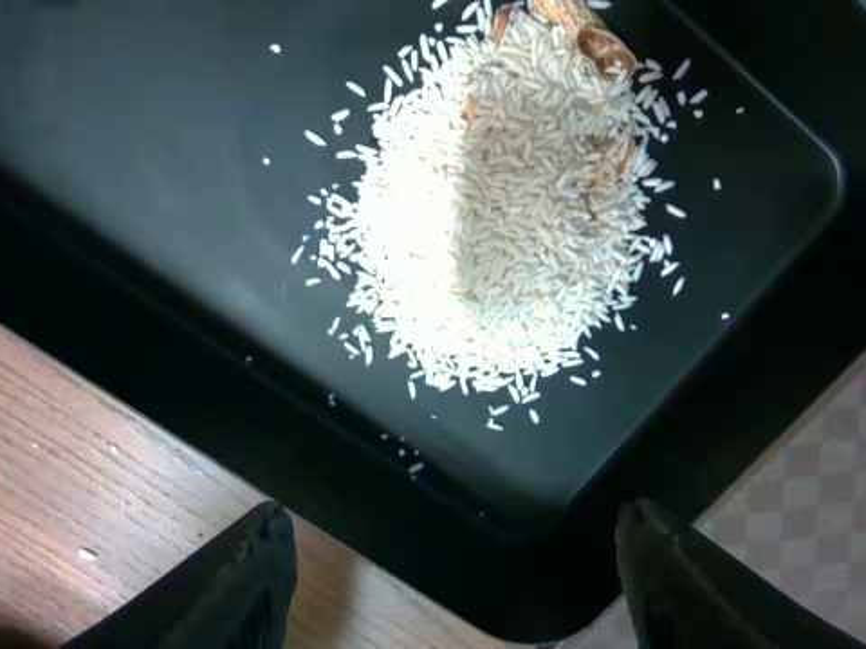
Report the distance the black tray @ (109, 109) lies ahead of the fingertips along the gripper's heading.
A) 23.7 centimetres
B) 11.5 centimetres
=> B
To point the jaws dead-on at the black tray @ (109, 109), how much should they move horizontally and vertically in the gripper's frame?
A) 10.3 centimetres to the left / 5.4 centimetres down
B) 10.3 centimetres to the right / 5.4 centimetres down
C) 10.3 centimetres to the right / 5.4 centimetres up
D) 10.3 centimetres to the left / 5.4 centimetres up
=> D
